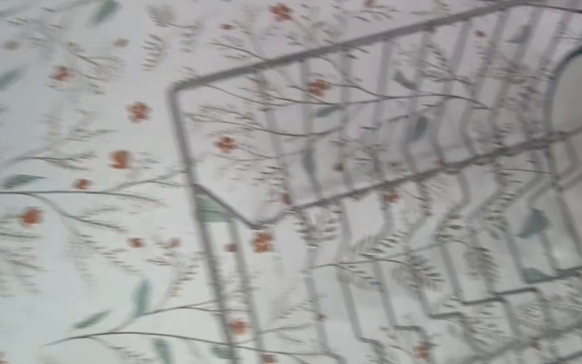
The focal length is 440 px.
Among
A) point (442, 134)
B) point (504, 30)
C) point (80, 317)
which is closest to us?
point (80, 317)

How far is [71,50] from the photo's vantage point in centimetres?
39.3

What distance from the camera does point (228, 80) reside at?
381 mm

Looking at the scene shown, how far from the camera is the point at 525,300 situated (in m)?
0.31

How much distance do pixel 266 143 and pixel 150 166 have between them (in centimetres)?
9.2

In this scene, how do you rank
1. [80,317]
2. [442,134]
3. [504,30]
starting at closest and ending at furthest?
[80,317] < [442,134] < [504,30]

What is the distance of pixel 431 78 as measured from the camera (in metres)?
0.38

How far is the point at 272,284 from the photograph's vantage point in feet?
1.05

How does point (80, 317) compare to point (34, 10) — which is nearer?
point (80, 317)

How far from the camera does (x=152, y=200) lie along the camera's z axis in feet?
1.14

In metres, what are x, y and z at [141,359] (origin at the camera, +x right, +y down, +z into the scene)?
(-0.103, 0.117, 0.306)

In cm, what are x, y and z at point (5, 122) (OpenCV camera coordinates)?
(-22.0, -4.0, 37.1)

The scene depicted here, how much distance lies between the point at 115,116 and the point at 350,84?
19.2cm

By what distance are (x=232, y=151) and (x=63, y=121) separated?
13.4 cm

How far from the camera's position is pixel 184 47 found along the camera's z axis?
0.39 meters

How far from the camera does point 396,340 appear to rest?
30.4 cm

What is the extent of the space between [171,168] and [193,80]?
0.233 ft

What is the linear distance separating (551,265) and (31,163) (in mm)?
410

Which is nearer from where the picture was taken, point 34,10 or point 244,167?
point 244,167

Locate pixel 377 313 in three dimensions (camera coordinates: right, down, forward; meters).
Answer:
(0.065, 0.092, 0.312)

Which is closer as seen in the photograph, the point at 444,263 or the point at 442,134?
the point at 444,263

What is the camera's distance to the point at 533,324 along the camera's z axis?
30.5 cm
